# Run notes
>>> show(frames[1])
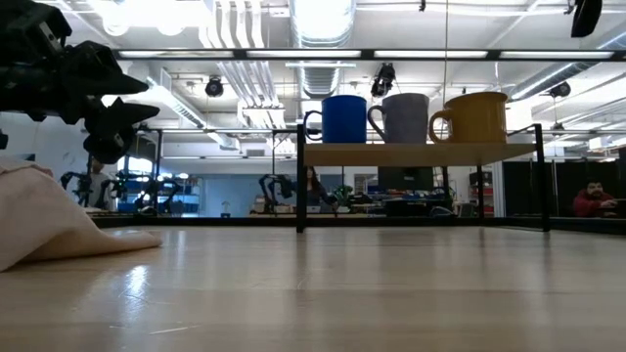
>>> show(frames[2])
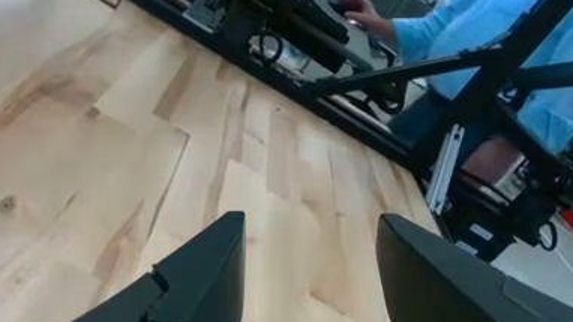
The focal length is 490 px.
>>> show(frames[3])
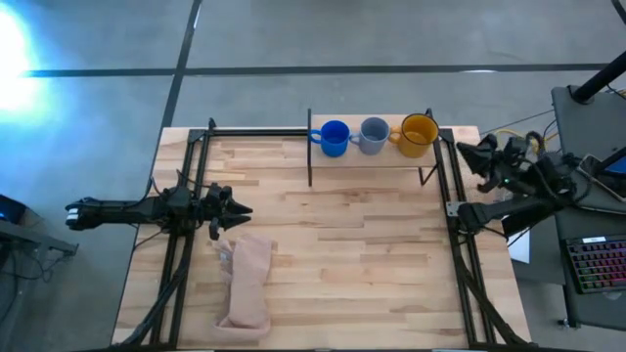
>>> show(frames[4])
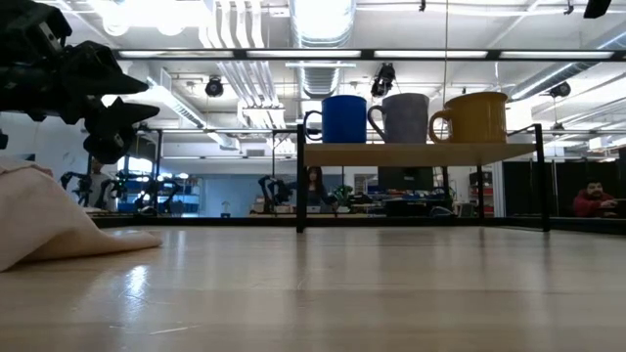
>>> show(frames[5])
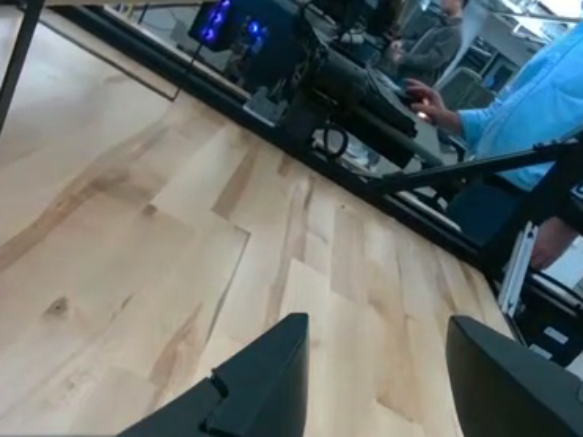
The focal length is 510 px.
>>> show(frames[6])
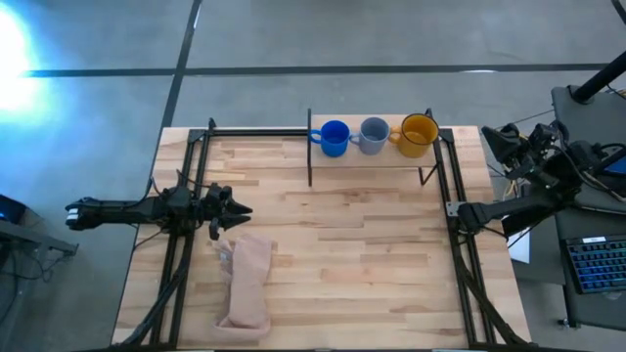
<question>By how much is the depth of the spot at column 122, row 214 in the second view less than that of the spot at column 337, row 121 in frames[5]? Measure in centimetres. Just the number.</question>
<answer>43.0</answer>
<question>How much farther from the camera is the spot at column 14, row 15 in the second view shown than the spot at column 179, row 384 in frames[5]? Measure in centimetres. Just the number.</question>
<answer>13.2</answer>
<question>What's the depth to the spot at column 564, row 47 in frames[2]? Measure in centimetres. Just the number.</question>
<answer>81.1</answer>
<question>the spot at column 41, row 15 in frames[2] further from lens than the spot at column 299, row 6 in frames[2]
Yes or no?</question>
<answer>No</answer>
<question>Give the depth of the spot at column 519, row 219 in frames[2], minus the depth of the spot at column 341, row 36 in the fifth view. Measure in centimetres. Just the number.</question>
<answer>21.8</answer>
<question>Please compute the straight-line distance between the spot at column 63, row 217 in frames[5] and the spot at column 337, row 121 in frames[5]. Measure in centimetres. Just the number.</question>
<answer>48.1</answer>
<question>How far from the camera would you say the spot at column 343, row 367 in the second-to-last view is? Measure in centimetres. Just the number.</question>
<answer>37.2</answer>
